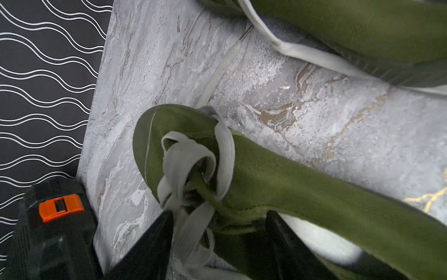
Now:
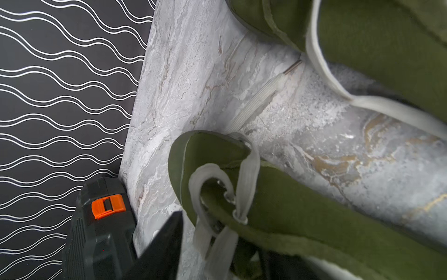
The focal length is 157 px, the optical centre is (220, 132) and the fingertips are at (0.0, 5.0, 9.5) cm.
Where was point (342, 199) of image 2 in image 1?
[284, 142]
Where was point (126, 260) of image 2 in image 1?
[84, 265]
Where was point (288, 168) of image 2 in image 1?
[241, 126]
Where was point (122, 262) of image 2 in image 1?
[79, 268]
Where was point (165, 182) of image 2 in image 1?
[128, 170]
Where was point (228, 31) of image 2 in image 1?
[185, 11]
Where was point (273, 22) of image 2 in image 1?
out of view
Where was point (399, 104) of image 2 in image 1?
[318, 50]
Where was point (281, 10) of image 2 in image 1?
out of view
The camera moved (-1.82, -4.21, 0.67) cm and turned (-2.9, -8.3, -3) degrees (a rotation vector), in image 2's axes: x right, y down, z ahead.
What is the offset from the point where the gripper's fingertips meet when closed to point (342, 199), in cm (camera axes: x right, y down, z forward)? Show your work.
In image 1: (284, 142)
Lens distortion: small
Corrected for the turn = (284, 142) rotated by (2.9, 8.3, 3) degrees = (312, 139)
Parallax in y = 139 - 199 = -60 px
Pixels from centre = 139 - 132 = 7 px
Depth = (focal length * move down - pixels from centre * move ahead) / parallax = (157 * (-4.21) - 7 * 0.67) / (-60) = (-660.97 - 4.69) / (-60) = -665.66 / (-60) = 11.1 cm
Right of the camera ≈ 8.7 cm
Down from the camera ≈ 4.4 cm
Offset = (right, down, depth) - fingertips = (8.7, 4.4, 11.1) - (0.0, 5.0, 9.5) = (8.7, -0.6, 1.6) cm
If I closed now, would that point be between the fingertips? no
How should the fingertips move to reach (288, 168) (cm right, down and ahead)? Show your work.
In image 1: (241, 126)
Lens distortion: small
Corrected for the turn = (241, 126) rotated by (2.9, 8.3, 3) degrees = (265, 119)
Parallax in y = 119 - 168 = -49 px
Pixels from centre = 119 - 132 = -13 px
Depth = (focal length * move down - pixels from centre * move ahead) / parallax = (157 * (-4.21) - (-13) * 0.67) / (-49) = (-660.97 - (-8.71)) / (-49) = -652.26 / (-49) = 13.3 cm
Right of the camera ≈ 5.8 cm
Down from the camera ≈ 2.8 cm
Offset = (right, down, depth) - fingertips = (5.8, 2.8, 13.3) - (0.0, 5.0, 9.5) = (5.8, -2.2, 3.8) cm
If I closed now, would that point be between the fingertips? no
